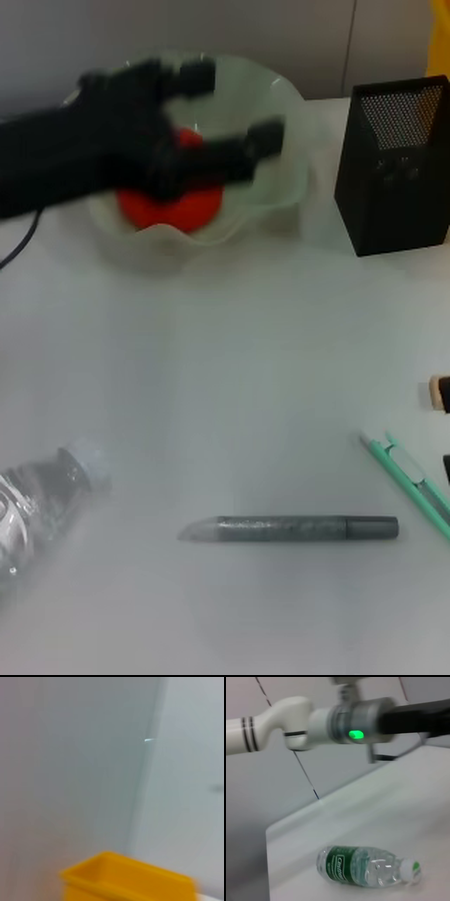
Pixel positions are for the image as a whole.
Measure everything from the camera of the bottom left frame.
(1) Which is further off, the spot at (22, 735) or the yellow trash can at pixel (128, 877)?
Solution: the yellow trash can at pixel (128, 877)
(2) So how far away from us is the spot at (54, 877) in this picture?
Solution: approx. 543 mm
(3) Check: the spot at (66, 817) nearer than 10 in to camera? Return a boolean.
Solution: false
